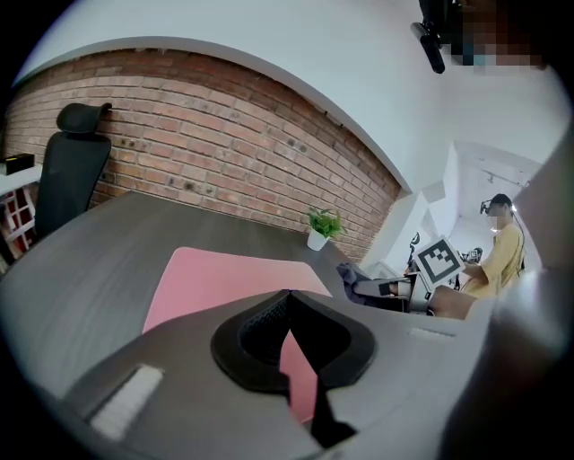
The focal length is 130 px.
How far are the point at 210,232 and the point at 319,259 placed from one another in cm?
47.4

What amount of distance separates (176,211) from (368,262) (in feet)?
5.042

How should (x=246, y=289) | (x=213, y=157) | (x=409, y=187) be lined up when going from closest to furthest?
1. (x=246, y=289)
2. (x=213, y=157)
3. (x=409, y=187)

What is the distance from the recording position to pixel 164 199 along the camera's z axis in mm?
495

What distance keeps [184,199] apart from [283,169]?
1.671 feet

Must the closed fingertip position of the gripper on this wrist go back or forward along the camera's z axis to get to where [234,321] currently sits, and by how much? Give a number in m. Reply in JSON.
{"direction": "back", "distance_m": 0.051}

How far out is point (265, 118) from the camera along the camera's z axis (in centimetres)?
52.0

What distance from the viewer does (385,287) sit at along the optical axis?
0.192 metres

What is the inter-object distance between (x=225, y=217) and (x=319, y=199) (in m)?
0.543

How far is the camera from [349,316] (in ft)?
0.209

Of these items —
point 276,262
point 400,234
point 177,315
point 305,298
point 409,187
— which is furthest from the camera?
point 400,234

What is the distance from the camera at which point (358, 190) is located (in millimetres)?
891

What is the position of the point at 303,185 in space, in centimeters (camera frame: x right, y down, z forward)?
(8.1, -23.2, 73.1)

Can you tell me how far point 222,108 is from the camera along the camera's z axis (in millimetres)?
439

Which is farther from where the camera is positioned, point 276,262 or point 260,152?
point 260,152

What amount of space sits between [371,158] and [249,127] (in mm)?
825

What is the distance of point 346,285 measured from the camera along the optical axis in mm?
251

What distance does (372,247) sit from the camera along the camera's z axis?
4.040 feet

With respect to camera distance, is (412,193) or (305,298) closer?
(305,298)

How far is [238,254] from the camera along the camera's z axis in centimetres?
40.4

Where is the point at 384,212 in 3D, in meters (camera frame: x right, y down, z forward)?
(0.899, -0.138, 1.121)

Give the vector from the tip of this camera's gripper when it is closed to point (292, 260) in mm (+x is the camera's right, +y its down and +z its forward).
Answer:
(7, 74, 401)

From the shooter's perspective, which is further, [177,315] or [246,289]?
[246,289]

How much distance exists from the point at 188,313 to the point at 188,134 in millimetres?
658

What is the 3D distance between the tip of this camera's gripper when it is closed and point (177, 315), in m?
0.229

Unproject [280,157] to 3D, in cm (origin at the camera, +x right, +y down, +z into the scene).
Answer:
(-4.3, -34.3, 62.3)

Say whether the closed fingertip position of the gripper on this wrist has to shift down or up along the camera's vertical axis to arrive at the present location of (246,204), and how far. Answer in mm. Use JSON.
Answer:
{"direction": "up", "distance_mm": 169}
